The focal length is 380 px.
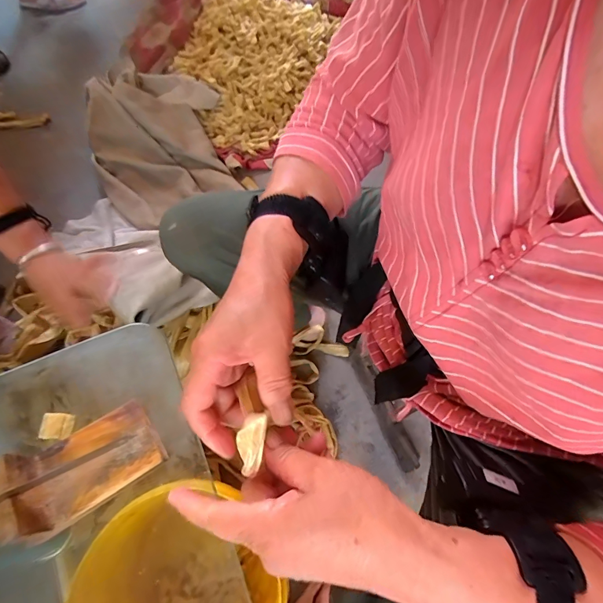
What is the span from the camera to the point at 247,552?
67.0 cm

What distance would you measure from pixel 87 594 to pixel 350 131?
23.55 inches

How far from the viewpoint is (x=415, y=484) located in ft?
2.40

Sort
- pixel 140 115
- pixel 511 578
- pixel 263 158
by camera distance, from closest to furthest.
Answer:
pixel 511 578
pixel 140 115
pixel 263 158

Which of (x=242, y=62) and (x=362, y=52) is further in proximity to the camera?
(x=242, y=62)

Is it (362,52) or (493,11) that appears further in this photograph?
(362,52)

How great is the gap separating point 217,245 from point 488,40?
0.31m

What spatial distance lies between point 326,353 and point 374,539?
636 mm

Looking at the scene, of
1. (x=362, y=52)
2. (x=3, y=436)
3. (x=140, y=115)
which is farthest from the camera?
(x=140, y=115)

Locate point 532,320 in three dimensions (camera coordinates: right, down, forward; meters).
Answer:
(0.124, 0.010, 0.204)

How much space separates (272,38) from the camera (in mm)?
1173

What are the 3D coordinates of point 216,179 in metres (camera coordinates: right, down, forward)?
(-0.227, -0.326, 1.015)

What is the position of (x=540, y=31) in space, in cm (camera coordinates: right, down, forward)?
(9.8, -11.0, 15.5)

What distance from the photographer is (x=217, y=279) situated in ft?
1.49

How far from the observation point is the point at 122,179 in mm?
996

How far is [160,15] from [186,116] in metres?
0.46

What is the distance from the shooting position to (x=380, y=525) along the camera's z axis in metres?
0.20

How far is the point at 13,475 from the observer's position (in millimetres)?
280

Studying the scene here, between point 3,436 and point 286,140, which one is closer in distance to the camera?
point 286,140

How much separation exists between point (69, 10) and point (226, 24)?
0.73 m

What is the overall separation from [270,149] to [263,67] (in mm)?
273

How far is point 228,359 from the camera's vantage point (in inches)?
9.86

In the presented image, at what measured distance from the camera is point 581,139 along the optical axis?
15.6cm
